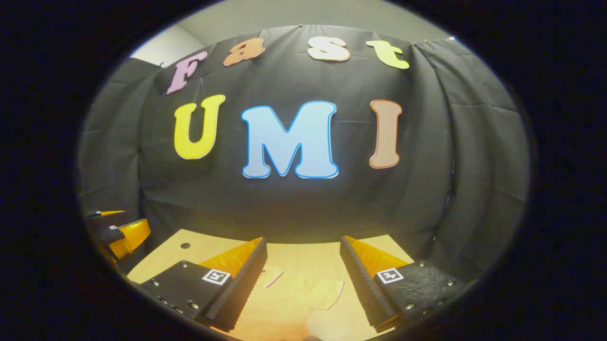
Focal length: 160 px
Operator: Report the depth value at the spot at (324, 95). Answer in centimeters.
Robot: 51.4
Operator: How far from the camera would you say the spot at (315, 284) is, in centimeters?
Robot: 36.8
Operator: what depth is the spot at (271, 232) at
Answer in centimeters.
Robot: 61.0
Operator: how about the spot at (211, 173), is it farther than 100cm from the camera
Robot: nope
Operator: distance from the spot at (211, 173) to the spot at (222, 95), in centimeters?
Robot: 38.3
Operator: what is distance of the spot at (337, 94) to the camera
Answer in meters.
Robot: 0.512
